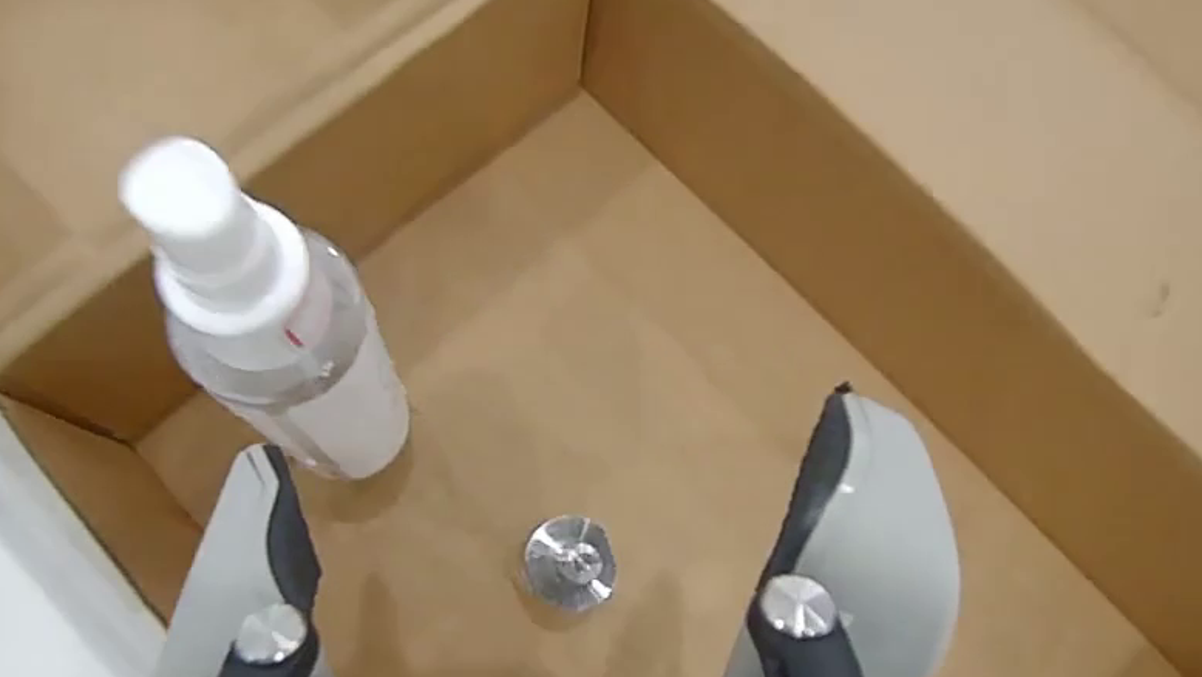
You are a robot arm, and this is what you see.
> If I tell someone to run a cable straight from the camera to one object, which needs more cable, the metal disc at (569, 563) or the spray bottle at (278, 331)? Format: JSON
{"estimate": "the metal disc"}
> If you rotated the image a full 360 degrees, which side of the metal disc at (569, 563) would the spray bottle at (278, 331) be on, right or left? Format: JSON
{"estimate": "left"}
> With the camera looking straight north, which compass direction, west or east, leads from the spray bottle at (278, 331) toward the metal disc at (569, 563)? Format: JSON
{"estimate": "east"}
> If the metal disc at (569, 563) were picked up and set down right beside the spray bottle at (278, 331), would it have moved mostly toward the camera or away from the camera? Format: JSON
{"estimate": "toward the camera"}
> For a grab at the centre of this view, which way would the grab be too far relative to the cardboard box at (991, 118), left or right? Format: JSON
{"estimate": "left"}
